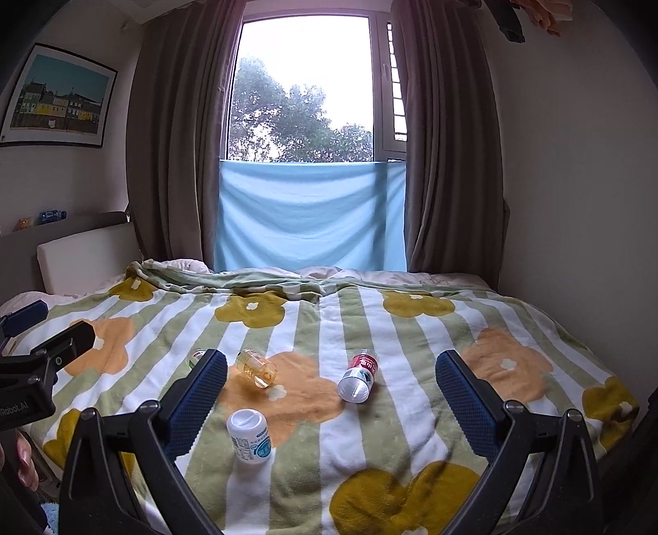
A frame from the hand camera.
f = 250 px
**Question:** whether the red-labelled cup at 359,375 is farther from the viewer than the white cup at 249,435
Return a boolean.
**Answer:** True

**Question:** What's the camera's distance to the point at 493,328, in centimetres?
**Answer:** Approx. 61.4 centimetres.

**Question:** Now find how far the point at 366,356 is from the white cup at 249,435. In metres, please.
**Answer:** Approx. 0.290 metres.

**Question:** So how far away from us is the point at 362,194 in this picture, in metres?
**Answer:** Approx. 1.261 metres.

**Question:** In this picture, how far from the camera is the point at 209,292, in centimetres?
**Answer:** Approx. 88.9 centimetres.

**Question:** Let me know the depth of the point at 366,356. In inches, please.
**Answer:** Approx. 19.7 inches.

